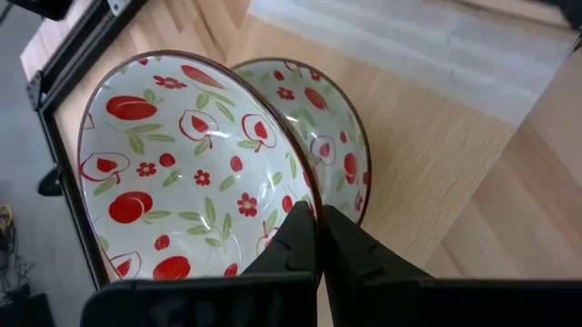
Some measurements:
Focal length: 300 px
(1) Work out how far the floral bowl @ column 183, row 173 is from the camera's viewpoint. [centimetres]
Solution: 15.6 cm
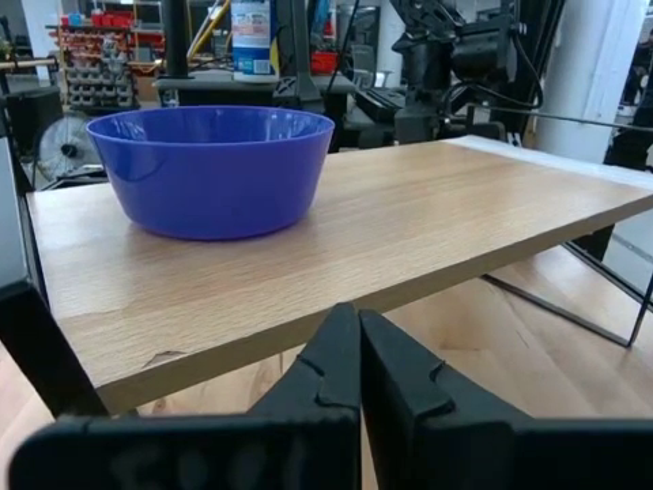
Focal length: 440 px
(2) Work out how far the spot at column 495, row 253 is from the camera's viewpoint. [centimetres]
Solution: 19.8 cm
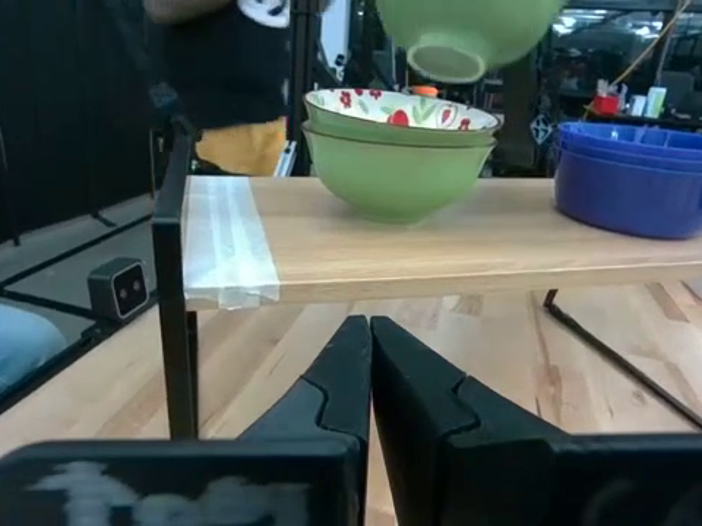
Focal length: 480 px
(3) Work out how far the spot at column 465, row 292 is from the camera's viewpoint. [centimetres]
Solution: 24.4 cm
